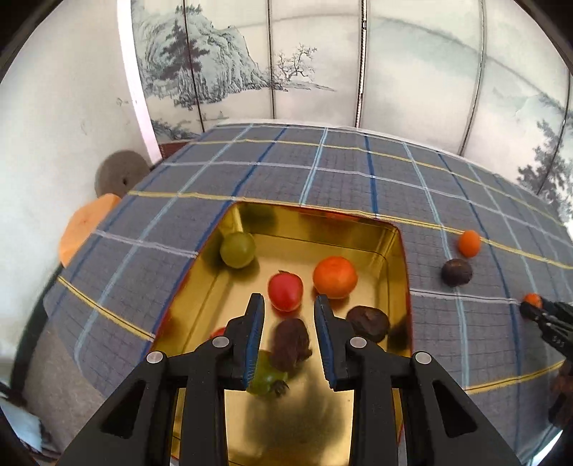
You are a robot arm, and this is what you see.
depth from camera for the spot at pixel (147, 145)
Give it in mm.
1373
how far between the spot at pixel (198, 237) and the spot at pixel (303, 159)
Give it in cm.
24.2
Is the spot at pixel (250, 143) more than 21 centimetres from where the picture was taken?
Yes
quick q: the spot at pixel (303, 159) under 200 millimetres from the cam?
No
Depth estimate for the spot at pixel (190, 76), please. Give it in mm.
941
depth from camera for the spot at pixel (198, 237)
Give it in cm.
26.3
